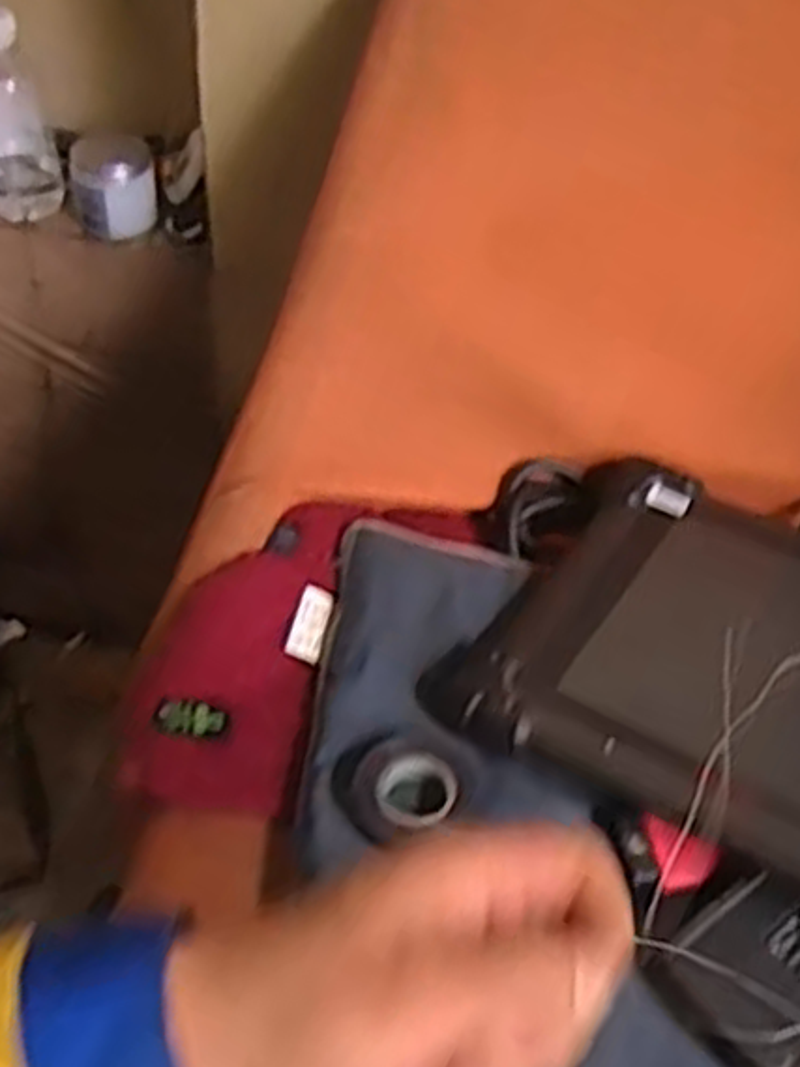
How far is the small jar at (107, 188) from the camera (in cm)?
94.4
